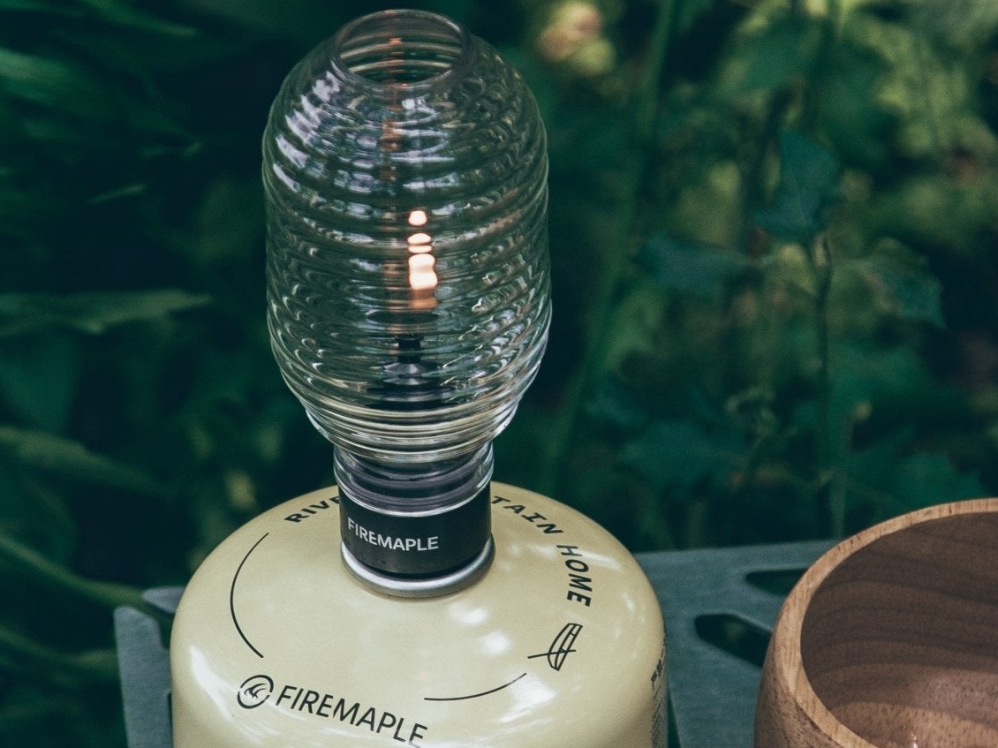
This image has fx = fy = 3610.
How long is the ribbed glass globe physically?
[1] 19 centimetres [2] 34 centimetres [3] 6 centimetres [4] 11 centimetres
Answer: 4
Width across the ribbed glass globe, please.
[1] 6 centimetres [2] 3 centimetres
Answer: 1
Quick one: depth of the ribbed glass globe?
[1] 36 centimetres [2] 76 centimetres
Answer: 2
